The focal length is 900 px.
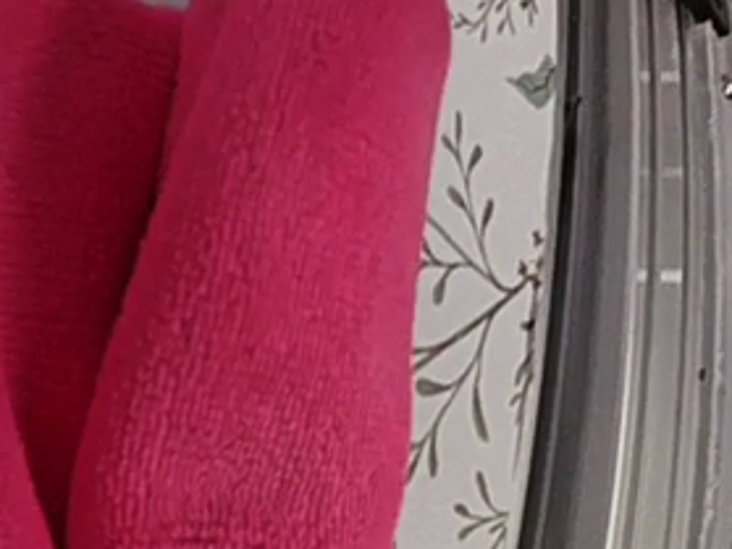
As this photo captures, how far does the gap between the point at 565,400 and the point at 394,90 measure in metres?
0.153

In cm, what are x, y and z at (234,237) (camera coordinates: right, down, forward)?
(-1.2, -0.3, 8.0)

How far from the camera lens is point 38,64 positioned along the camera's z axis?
8.7 cm

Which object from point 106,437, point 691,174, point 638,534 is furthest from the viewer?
point 691,174

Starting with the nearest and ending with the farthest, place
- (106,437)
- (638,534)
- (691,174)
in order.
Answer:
(106,437), (638,534), (691,174)

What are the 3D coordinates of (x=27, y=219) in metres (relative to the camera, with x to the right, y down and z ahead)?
(-0.033, -0.005, 0.084)

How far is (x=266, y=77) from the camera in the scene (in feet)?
0.270

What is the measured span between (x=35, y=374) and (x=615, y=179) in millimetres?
199

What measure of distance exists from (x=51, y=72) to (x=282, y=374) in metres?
0.040

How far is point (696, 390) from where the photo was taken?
0.269 m

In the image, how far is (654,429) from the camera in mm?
238

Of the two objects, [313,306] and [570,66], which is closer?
[313,306]

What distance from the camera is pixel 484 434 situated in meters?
0.170

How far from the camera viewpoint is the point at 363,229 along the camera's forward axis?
0.283 feet

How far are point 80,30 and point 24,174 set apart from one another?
0.019 m

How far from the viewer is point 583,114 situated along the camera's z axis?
0.778ft

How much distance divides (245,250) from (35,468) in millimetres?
30

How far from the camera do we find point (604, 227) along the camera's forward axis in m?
0.243

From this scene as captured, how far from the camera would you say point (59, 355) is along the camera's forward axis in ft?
0.280

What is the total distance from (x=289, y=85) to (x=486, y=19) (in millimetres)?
123

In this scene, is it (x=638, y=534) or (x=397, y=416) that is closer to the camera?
(x=397, y=416)

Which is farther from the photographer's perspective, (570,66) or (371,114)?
(570,66)

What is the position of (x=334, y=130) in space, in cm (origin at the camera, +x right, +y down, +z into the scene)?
(-0.3, -1.4, 8.4)
